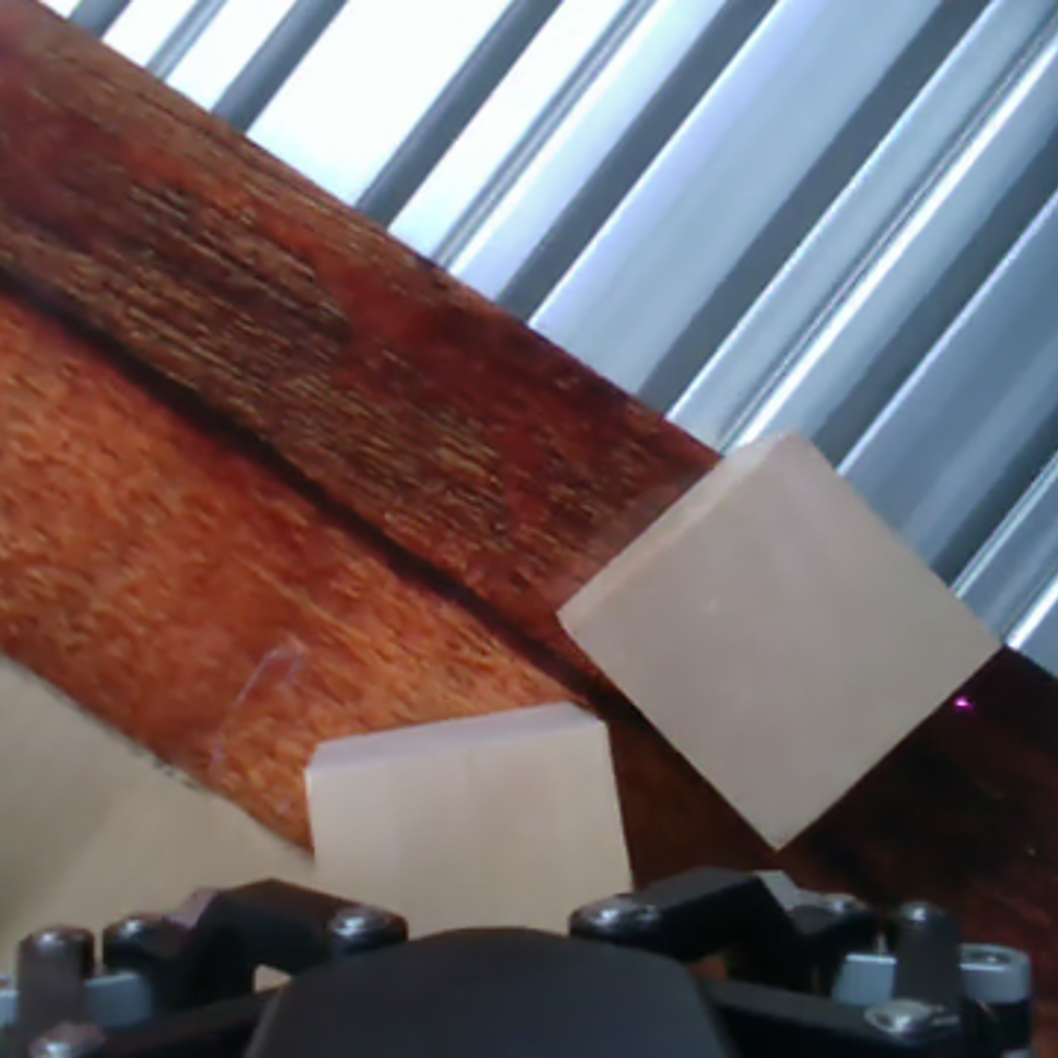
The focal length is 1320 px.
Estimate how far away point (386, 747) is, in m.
0.272
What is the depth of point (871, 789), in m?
0.315
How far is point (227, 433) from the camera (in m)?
0.313
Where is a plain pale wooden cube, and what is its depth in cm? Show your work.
Pixel: (780, 633)
Edges: (666, 737), (888, 527)
Span in pixels = √((888 - 666)² + (737 - 527)²) = 306 px
Physical span ≈ 5.8 cm
Distance from the camera = focal length × physical span / span in pixels = 1320 × 5.8 / 306 = 25.0 cm
